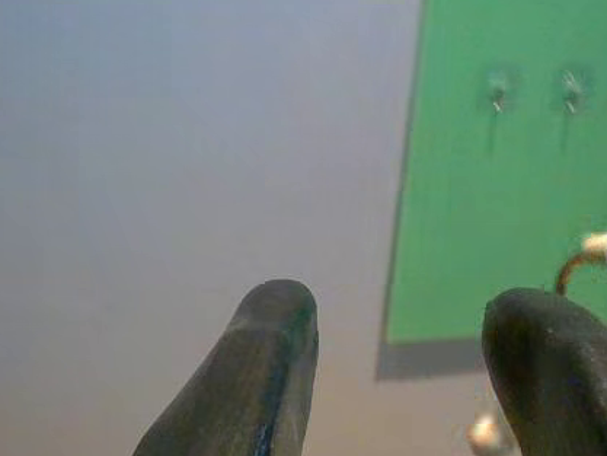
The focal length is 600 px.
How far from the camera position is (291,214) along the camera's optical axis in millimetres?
571

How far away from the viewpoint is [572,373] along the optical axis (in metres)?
0.068

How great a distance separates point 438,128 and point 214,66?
8.45 inches

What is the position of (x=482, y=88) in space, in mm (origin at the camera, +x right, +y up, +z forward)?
(172, 134, 561)

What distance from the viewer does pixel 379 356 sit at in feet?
2.109

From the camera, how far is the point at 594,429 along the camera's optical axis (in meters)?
0.061

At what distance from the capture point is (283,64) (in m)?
0.525

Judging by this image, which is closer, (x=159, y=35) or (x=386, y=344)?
(x=159, y=35)

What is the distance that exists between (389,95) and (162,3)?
0.681ft

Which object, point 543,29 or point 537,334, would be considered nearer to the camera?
point 537,334

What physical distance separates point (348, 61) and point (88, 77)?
0.713 feet

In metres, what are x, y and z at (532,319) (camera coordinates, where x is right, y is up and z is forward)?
(0.033, -0.013, 0.083)

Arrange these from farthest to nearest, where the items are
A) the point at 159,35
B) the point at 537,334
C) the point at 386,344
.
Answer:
the point at 386,344 > the point at 159,35 > the point at 537,334

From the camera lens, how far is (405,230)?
1.951ft

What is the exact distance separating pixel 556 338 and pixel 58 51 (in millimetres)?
495

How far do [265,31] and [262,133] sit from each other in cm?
8.6

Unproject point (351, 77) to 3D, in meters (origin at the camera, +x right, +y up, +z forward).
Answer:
(0.044, 0.135, 0.539)

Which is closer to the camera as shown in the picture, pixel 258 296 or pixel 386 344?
pixel 258 296

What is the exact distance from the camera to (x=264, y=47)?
1.701 ft

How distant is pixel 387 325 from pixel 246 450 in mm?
579

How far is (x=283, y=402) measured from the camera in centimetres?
6.7

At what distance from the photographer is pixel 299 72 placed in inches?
20.88

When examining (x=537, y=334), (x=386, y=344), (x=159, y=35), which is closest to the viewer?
(x=537, y=334)
